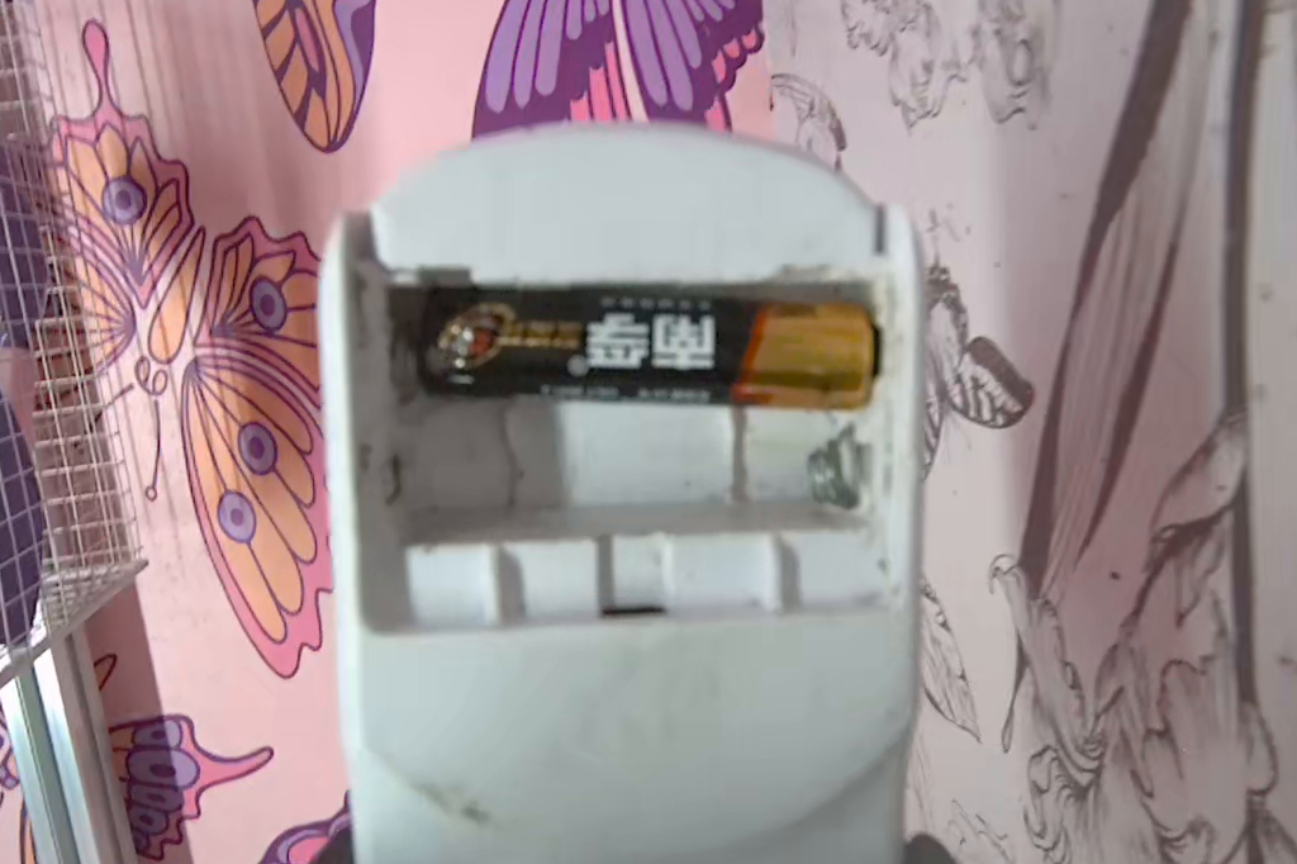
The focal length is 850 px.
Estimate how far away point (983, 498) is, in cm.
24.9
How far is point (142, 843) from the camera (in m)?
0.467
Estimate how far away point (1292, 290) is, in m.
0.136
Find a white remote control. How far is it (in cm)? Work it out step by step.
Location: (622, 707)
Edges: (337, 649), (916, 649)
Size in pixels = 916 - 337 = 579 px
Actual size: about 5.3 cm
Depth = focal length * actual size / size in pixels = 850 * 5.3 / 579 = 7.8 cm
